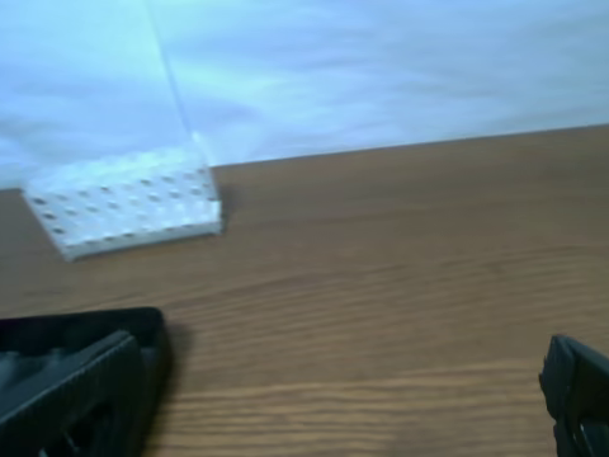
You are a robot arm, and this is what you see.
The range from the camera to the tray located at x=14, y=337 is 36.4 cm.
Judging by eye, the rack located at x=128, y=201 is 45.4 cm from the camera.
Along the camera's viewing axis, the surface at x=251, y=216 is 51.2 cm out.
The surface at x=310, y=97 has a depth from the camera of 57.0 cm.
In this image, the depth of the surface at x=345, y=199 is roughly 51.0 cm.
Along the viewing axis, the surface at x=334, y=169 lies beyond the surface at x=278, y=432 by 29.0 cm.
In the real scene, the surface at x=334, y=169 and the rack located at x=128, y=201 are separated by 26.2 cm, point to point.
